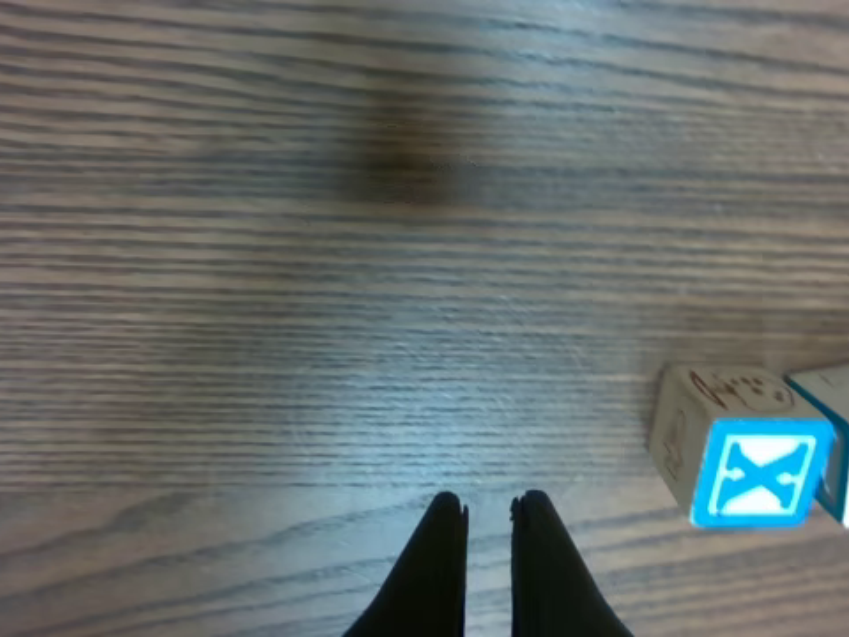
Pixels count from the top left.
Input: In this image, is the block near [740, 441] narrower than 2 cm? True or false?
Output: false
